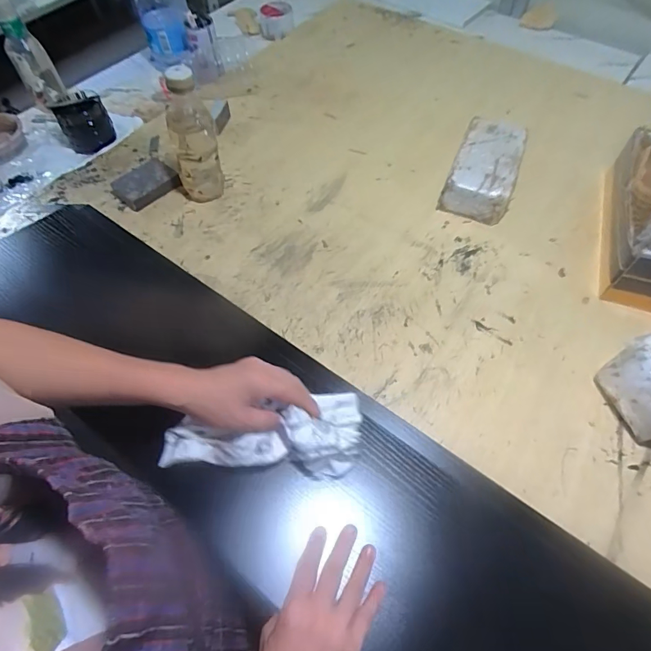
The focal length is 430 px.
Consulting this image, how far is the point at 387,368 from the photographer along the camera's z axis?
0.609m

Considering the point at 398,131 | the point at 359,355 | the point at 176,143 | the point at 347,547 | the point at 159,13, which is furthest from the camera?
the point at 159,13

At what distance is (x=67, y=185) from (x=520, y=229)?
2.830 feet

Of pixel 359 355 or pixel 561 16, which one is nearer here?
pixel 359 355

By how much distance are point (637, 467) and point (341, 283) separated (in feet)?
1.519

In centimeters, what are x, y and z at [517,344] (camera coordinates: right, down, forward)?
(27.9, 2.7, 62.7)

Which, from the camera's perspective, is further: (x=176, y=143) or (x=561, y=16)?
(x=561, y=16)

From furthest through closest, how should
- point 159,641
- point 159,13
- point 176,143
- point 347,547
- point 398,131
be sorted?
point 159,13 → point 398,131 → point 176,143 → point 347,547 → point 159,641

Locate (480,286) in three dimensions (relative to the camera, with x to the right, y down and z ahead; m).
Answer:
(0.248, -0.062, 0.688)

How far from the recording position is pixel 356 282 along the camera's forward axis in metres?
0.692

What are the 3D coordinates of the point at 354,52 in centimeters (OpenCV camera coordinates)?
(7.5, -71.0, 112.1)

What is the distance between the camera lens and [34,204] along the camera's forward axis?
82.5 centimetres

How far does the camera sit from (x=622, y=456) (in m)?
0.542

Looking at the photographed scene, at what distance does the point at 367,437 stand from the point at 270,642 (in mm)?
214

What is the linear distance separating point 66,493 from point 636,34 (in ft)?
4.903

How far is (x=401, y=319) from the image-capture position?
2.141 ft

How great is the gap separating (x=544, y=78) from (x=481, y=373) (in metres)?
0.759

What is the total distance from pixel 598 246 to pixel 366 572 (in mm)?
649

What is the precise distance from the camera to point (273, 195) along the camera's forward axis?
81.1 cm

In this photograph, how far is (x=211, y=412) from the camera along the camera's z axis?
43.8 centimetres

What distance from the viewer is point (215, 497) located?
488 millimetres

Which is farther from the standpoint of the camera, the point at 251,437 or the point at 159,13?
the point at 159,13

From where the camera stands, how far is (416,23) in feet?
3.749
